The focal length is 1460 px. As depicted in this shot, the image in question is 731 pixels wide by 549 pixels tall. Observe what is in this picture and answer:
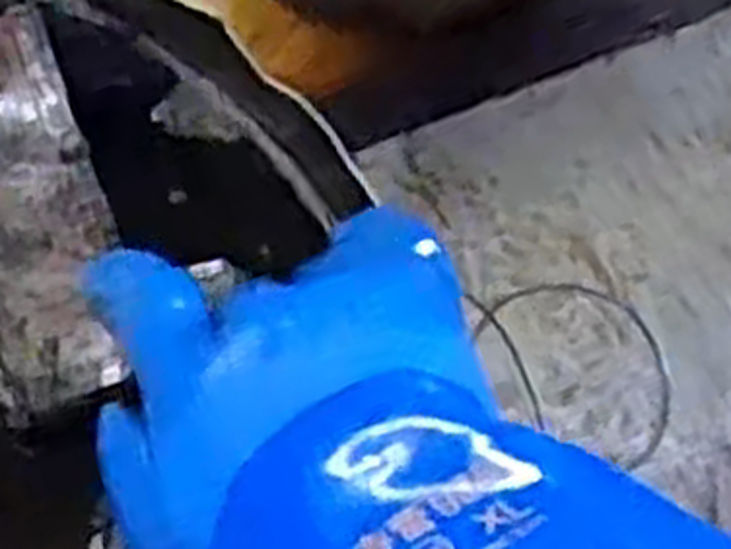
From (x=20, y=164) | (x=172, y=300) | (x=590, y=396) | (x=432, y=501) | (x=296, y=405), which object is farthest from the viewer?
(x=590, y=396)

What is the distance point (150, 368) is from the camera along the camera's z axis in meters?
0.425

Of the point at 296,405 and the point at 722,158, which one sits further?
the point at 722,158

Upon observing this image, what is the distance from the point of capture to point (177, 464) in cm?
39.8

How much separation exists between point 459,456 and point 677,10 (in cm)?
71.1

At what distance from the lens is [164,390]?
0.416m

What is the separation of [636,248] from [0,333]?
53.8 centimetres

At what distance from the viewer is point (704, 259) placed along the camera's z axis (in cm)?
95.0

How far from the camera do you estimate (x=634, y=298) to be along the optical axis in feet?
3.055

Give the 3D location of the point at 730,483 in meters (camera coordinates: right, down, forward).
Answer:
(0.213, 0.122, 0.890)

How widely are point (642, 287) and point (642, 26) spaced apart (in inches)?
7.17

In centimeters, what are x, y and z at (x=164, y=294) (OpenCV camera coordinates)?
(-6.1, 0.6, 44.3)

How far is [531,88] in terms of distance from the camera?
0.962 m

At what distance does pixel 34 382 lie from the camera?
498 millimetres

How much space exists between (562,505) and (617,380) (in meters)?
0.582

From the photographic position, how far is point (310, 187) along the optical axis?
56.4 cm

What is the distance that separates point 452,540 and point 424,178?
618 millimetres

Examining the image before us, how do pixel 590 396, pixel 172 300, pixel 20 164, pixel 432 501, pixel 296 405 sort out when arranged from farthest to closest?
pixel 590 396 > pixel 20 164 > pixel 172 300 > pixel 296 405 > pixel 432 501

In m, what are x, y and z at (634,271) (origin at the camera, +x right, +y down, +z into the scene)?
(0.168, -0.002, 0.938)

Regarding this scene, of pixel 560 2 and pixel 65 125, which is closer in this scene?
pixel 65 125

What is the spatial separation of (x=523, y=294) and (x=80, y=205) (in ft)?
1.540

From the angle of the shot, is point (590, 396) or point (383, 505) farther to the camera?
point (590, 396)

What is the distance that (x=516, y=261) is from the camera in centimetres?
93.2
